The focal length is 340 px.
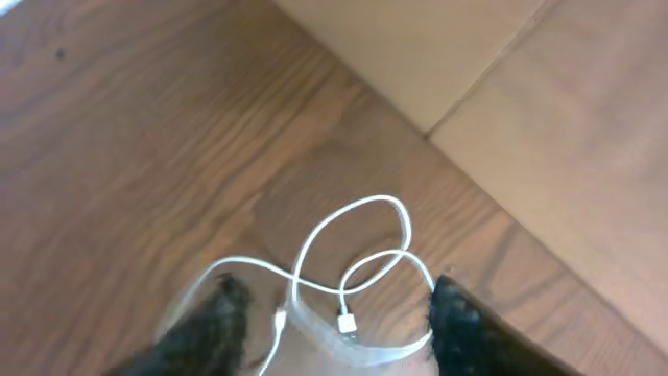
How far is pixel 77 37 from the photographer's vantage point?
13.97 inches

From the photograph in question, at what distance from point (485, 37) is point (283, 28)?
23.3cm

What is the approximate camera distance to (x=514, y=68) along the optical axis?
20.2 centimetres

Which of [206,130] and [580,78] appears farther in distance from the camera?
[206,130]

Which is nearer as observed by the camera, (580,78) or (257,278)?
(580,78)

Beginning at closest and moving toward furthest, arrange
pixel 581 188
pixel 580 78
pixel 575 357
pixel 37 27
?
pixel 580 78
pixel 581 188
pixel 575 357
pixel 37 27

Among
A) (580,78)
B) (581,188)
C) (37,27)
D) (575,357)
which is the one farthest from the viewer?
(37,27)

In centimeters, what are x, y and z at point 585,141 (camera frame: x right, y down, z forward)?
(15.3, -2.7, 20.2)

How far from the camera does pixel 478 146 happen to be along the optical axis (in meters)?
0.291

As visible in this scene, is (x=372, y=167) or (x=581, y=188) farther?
(x=372, y=167)

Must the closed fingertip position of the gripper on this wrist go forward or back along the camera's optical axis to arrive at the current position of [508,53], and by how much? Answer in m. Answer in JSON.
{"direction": "forward", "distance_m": 0.102}

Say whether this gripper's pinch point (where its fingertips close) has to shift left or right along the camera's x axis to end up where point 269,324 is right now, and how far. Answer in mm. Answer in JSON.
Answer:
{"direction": "left", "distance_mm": 55}

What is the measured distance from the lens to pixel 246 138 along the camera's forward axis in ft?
1.115

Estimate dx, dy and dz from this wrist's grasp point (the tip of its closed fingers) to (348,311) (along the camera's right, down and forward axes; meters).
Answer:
(0.016, 0.081, 0.216)

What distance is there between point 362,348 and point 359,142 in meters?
0.195

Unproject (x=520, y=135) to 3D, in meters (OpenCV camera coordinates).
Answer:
(0.135, -0.036, 0.241)

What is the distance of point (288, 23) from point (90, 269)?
0.315 metres

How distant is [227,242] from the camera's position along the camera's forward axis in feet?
1.049

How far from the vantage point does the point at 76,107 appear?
34.0 centimetres

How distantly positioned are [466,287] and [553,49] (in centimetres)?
22.2

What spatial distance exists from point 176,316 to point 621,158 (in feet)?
1.158

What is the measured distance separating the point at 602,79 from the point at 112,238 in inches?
15.21

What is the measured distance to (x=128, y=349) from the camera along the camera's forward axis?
11.76 inches

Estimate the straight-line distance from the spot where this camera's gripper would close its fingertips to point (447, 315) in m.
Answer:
0.032

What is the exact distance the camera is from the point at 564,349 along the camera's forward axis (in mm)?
312

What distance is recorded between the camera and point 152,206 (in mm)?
324

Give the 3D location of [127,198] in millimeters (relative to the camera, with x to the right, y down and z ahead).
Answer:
(-196, 12, 324)
